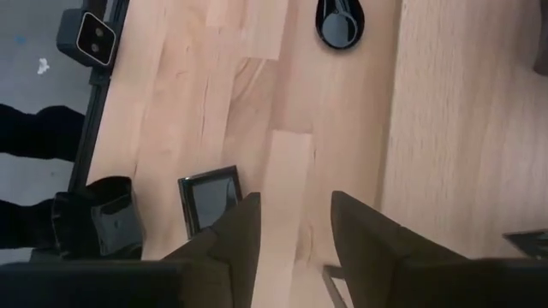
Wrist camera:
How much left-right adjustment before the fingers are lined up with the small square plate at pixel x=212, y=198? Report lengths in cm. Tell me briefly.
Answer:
Approximately 7.0 cm left.
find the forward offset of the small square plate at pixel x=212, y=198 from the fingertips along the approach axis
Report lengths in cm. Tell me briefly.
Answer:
Something like 14.8 cm.
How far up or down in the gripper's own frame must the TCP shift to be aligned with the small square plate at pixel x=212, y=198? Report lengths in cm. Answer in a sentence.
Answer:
Move the gripper 8.1 cm down.
